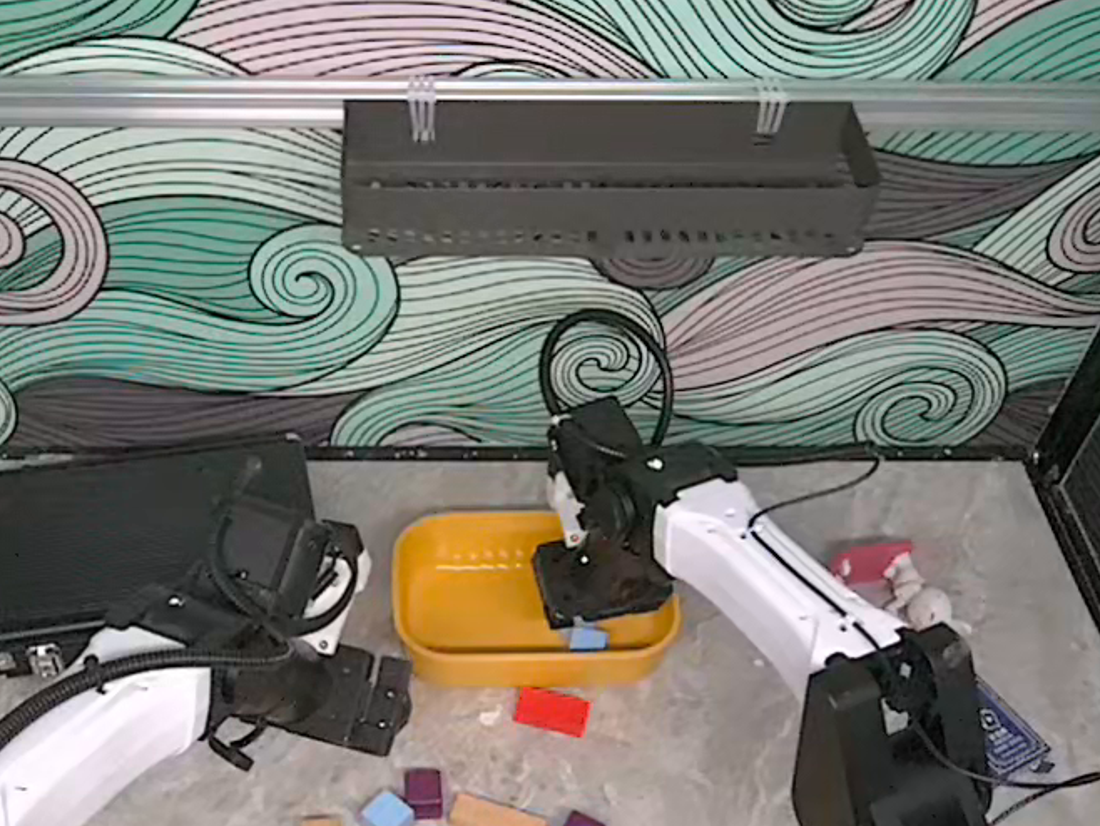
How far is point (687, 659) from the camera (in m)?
1.078
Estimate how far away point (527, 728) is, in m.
1.038
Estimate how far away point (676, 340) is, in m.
1.184
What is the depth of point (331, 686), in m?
0.817
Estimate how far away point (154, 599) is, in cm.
67.0
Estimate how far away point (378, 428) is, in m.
1.260
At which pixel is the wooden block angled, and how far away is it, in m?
(468, 811), 0.976 m
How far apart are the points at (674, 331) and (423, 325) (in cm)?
24.4
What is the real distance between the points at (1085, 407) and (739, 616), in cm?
67.8
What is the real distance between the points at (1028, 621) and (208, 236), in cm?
82.5
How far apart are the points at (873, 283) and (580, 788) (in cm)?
54.3
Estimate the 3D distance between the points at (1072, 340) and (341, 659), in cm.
82.2
